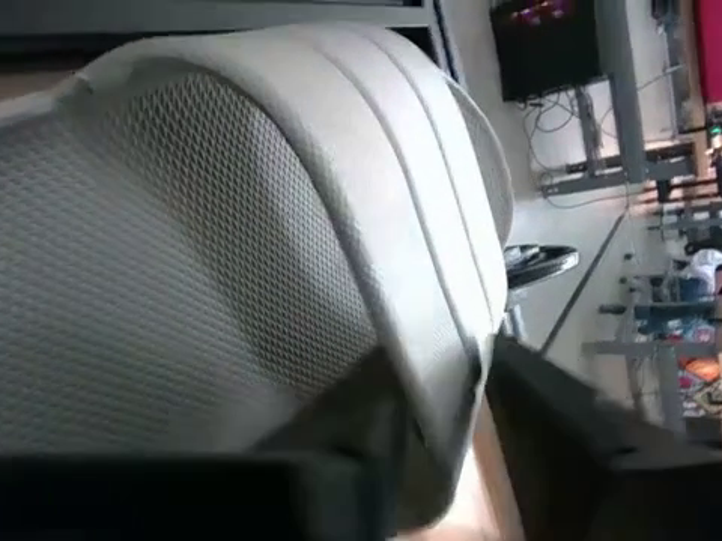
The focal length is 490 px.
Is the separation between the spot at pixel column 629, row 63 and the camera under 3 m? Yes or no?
Yes
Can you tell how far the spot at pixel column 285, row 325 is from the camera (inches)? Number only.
5
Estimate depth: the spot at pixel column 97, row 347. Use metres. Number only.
0.10
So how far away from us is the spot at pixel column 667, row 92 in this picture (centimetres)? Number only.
231
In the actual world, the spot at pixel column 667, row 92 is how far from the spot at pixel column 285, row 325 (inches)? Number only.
112
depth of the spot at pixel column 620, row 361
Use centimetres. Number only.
334
